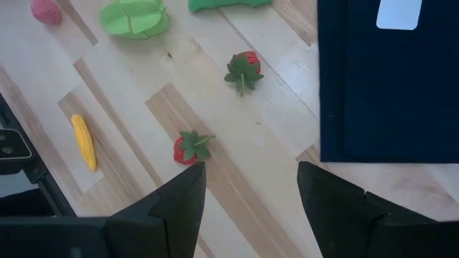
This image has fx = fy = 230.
Q1. Tearing strips off a print of this image starting at its top, which of the small red toy strawberry at (x=244, y=67) or the yellow banana at (x=82, y=132) is torn away first?
A1. The small red toy strawberry.

Q2. From the camera's view, which side of the small red toy strawberry at (x=244, y=67) should you push, left or right, to slide it toward the yellow banana at (x=82, y=132)?
A2. Right.

Q3. Scanning this photo from top to bottom, which do you reach first, the small red toy strawberry at (x=244, y=67) or the yellow banana at (x=82, y=132)?
A3. The small red toy strawberry.

Q4. Going straight to the small red toy strawberry at (x=244, y=67) from the yellow banana at (x=82, y=132), does the wrist move toward the image's right or left side?
A4. Right.

